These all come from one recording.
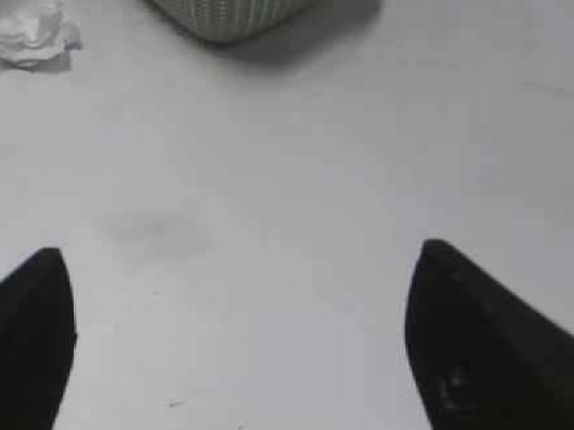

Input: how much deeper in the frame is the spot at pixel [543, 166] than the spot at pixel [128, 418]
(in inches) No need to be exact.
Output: 4 inches.
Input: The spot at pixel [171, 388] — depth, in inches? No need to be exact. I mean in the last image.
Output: 12 inches.
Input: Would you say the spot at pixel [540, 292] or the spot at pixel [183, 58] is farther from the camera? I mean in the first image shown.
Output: The spot at pixel [183, 58].
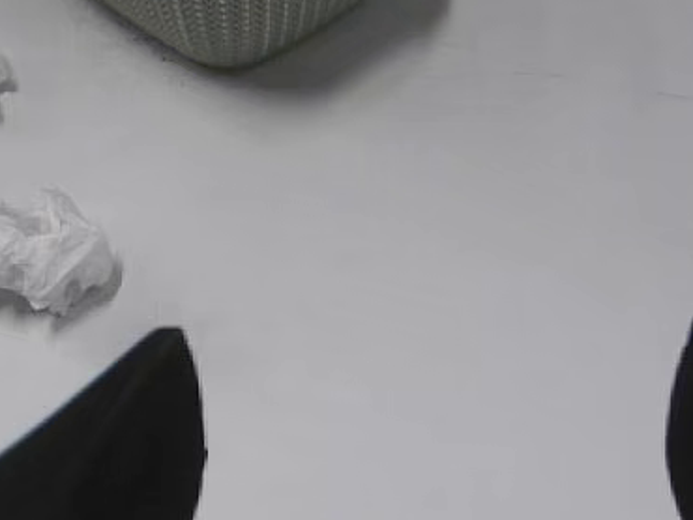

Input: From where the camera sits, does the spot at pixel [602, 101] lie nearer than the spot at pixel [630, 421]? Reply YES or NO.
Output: NO.
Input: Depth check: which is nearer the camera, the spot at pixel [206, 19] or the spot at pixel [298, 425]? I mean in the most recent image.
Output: The spot at pixel [298, 425].
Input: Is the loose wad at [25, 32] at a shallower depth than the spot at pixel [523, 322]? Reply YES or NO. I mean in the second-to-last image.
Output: NO.
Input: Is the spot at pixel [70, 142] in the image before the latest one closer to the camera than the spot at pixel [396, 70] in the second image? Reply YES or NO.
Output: YES.
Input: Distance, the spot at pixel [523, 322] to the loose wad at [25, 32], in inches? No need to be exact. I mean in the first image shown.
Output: 16 inches.
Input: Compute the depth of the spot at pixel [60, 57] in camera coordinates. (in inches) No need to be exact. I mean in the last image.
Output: 18 inches.
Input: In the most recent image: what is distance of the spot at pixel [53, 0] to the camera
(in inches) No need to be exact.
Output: 19 inches.
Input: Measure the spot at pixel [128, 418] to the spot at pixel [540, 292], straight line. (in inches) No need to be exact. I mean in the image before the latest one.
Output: 9 inches.
